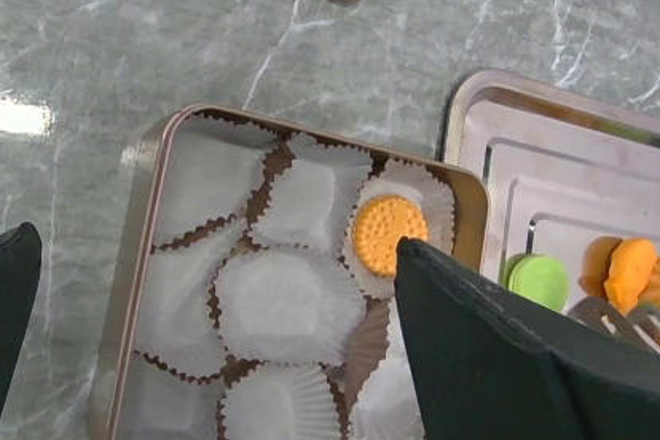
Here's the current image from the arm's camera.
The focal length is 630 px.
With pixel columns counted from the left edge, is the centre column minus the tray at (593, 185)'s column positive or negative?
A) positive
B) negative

B

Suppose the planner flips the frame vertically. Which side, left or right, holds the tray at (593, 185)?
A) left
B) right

B

